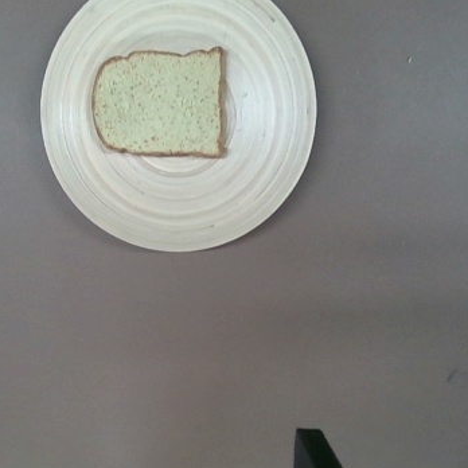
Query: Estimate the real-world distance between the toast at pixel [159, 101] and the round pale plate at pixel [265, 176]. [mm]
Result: 145 mm.
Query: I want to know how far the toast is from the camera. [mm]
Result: 575 mm.
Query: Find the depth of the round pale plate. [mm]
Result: 590 mm.
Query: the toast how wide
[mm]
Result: 144 mm.
